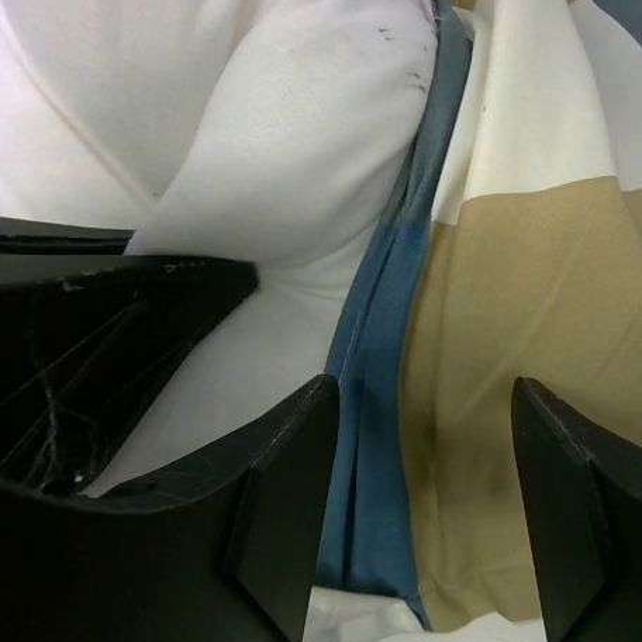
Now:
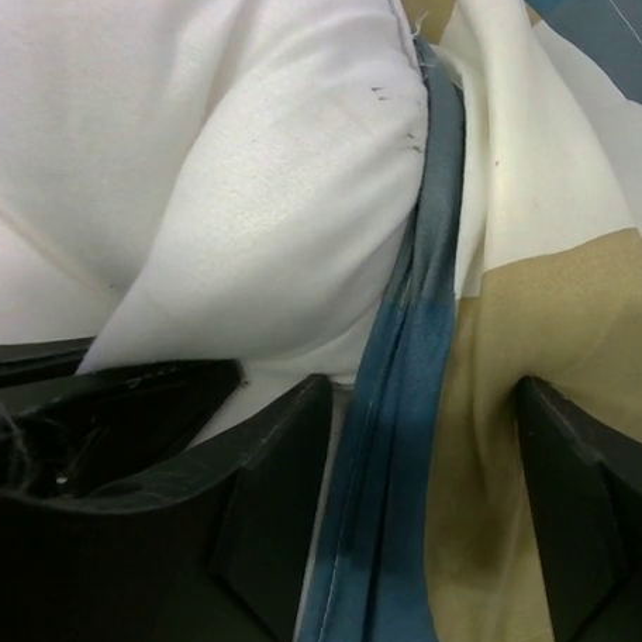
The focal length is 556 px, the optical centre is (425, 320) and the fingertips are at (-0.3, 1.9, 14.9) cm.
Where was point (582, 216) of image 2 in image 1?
[559, 162]
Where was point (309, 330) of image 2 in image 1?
[313, 241]
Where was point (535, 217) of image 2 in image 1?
[513, 159]
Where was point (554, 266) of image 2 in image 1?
[523, 204]
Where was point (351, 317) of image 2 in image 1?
[350, 233]
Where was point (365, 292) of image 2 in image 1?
[362, 211]
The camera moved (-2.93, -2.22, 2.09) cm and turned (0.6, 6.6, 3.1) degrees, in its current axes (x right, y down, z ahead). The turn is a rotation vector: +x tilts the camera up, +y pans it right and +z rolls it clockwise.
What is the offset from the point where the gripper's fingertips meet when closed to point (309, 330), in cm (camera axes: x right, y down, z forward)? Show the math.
Same point in image 1: (313, 241)
Lens distortion: small
Corrected for the turn = (313, 241) rotated by (-0.6, -6.6, -3.1) degrees = (241, 253)
Parallax in y = 253 − 330 = -77 px
Pixels from centre = 253 − 320 = -67 px
Depth = (focal length × move down − pixels from centre × move ahead) / parallax = (556 × (-2.22) − (-67) × 2.09) / (-77) = (-1234.32 − (-140.03)) / (-77) = -1094.29 / (-77) = 14.2 cm
Right of the camera = (x − centre x) × depth / focal length = (309 − 425) × 14.2 / 556 = -3.0 cm
Down from the camera = (y − centre y) × depth / focal length = (330 − 320) × 14.2 / 556 = 0.3 cm
Offset = (right, down, depth) − fingertips = (-3.0, 0.3, 14.2) − (-0.3, 1.9, 14.9) = (-2.7, -1.6, -0.7) cm
Between the fingers? maybe
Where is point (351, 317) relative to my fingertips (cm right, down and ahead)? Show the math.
Same point in image 1: (350, 233)
Lens distortion: small
Corrected for the turn = (350, 233) rotated by (-0.6, -6.6, -3.1) degrees = (279, 243)
Parallax in y = 243 − 317 = -74 px
Pixels from centre = 243 − 320 = -77 px
Depth = (focal length × move down − pixels from centre × move ahead) / parallax = (556 × (-2.22) − (-77) × 2.09) / (-74) = (-1234.32 − (-160.93)) / (-74) = -1073.39 / (-74) = 14.5 cm
Right of the camera = (x − centre x) × depth / focal length = (351 − 425) × 14.5 / 556 = -1.9 cm
Down from the camera = (y − centre y) × depth / focal length = (317 − 320) × 14.5 / 556 = -0.1 cm
Offset = (right, down, depth) − fingertips = (-1.9, -0.1, 14.5) − (-0.3, 1.9, 14.9) = (-1.6, -2.0, -0.4) cm
Between the fingers? maybe
